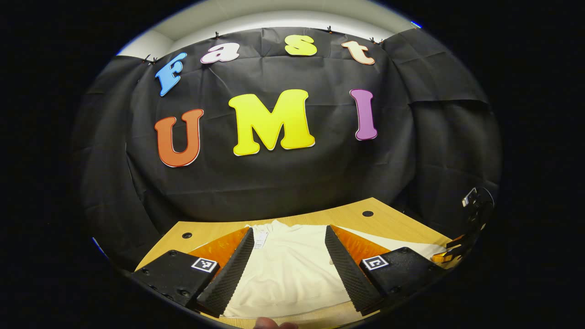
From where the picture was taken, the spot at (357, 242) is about 0.10 m away.
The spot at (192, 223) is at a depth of 0.55 m.
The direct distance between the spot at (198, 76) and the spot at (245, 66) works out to 0.26 m.
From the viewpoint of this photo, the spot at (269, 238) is 0.45 m away.
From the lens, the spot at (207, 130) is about 0.55 m away.
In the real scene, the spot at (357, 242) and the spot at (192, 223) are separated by 0.74 m, point to point.
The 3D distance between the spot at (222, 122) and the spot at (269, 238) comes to 0.55 m.
